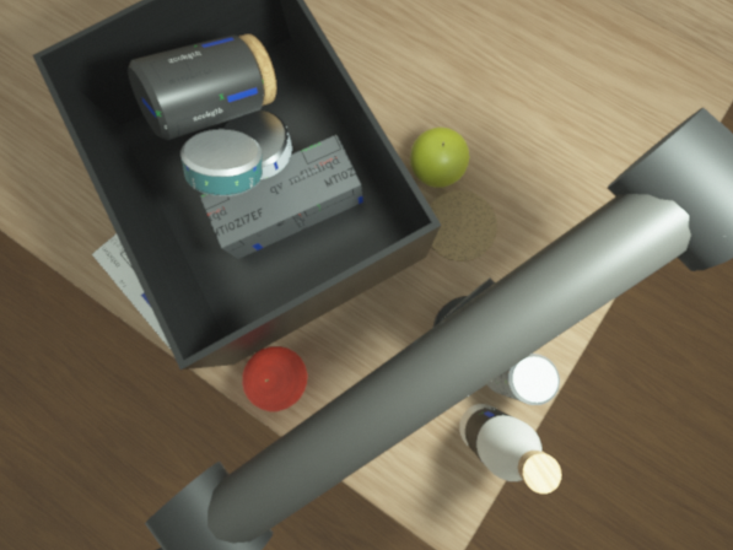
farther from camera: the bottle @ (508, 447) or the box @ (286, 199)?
The box

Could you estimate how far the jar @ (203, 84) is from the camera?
Approximately 497mm

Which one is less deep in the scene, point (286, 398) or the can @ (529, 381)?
The can @ (529, 381)

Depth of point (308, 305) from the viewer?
Approximately 511mm

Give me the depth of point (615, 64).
Approximately 688mm

